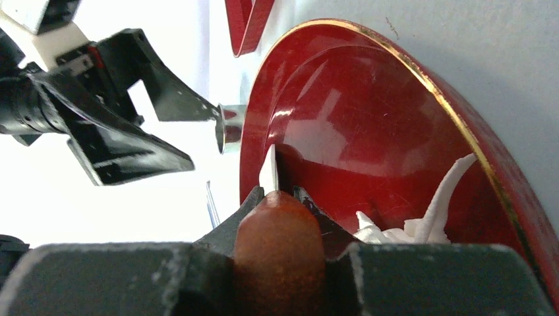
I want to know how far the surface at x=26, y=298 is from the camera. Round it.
3 centimeters

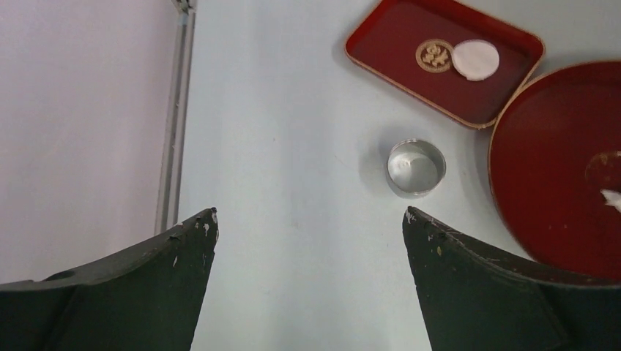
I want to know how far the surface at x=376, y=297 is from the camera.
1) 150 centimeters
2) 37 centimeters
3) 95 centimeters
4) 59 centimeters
2)

